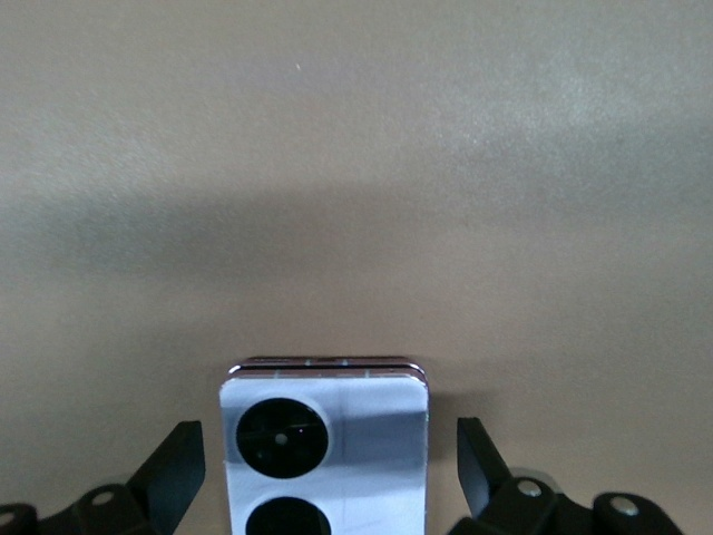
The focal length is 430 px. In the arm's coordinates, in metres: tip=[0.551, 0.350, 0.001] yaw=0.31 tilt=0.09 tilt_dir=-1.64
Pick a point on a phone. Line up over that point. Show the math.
Phone: at (325, 445)
Spot straight below the gripper: (330, 426)
Gap right in the picture ≈ 0.000 m
Gap up in the picture ≈ 0.002 m
Picture right, in the arm's axes = (cos(yaw), sin(yaw)) = (cos(0.31), sin(0.31)) = (0.952, 0.305)
Picture up, in the arm's axes = (-sin(yaw), cos(yaw)) = (-0.305, 0.952)
Move = gap right × picture right + gap up × picture up = 0.000 × (0.952, 0.305) + 0.002 × (-0.305, 0.952) = (-0.001, 0.002) m
Target = tip + move = (0.551, 0.350) + (-0.001, 0.002) = (0.550, 0.352) m
Distance to move = √((-0.001)² + 0.002²) = 0.002 m
Lined up to begin with (within 0.02 m)? 0.002 < 0.02, so yes
